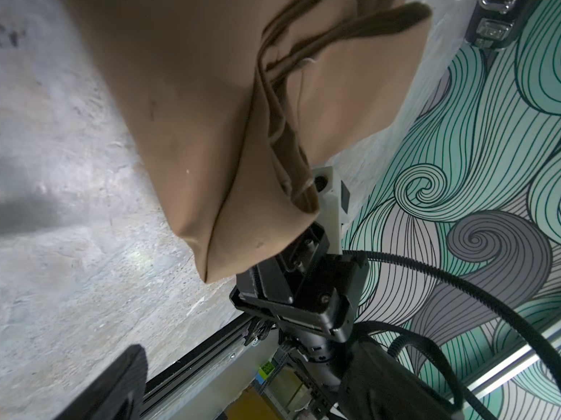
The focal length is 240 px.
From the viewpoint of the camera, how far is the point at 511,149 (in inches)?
21.10

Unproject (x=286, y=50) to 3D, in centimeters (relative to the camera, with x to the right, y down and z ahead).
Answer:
(0.2, -7.3, 11.9)

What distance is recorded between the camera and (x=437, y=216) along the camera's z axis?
0.613m

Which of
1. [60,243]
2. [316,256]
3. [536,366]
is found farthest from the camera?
[536,366]

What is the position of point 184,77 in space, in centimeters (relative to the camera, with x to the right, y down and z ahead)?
(-3.6, -4.6, 8.6)

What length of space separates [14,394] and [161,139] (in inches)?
5.97

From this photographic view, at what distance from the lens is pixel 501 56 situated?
520 millimetres

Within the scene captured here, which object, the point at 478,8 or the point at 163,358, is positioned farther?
the point at 478,8

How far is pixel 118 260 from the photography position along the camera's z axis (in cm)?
12.1

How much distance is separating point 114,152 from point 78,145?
0.013 metres

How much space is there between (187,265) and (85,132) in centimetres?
11.2

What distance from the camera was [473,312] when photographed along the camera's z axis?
0.602 metres

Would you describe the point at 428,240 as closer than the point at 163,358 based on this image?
No

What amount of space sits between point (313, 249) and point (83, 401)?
0.490ft

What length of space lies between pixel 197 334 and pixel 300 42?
0.262 metres

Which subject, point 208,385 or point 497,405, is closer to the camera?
point 208,385

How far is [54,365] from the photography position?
12.1cm

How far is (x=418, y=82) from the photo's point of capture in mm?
403

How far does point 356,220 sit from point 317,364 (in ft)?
1.748

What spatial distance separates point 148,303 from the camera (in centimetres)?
15.9

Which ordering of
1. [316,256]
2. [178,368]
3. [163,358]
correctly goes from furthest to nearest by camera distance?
[178,368] → [163,358] → [316,256]

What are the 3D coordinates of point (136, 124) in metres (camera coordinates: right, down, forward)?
(-0.055, -0.030, 0.086)

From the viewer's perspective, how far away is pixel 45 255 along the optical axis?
0.090 meters
